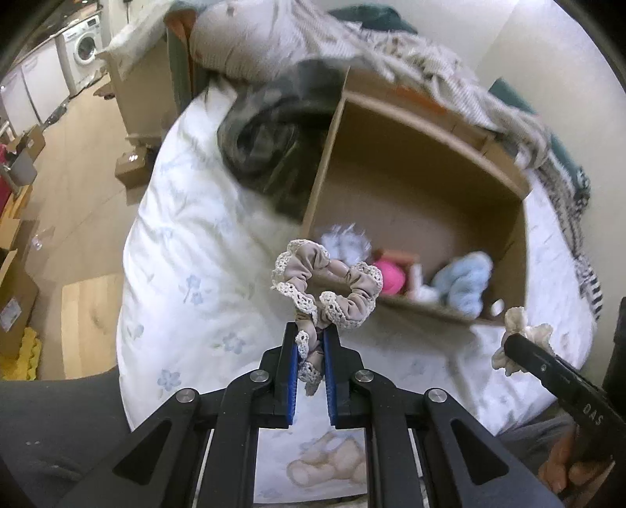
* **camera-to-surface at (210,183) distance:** 28 cm
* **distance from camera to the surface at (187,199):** 27 cm
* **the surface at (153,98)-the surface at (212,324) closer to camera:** the surface at (212,324)
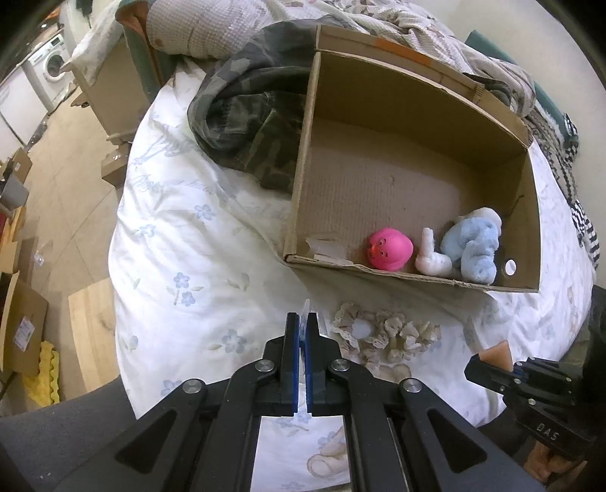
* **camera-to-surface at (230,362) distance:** 19 cm
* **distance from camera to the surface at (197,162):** 24 cm
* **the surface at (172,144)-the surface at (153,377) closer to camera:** the surface at (153,377)
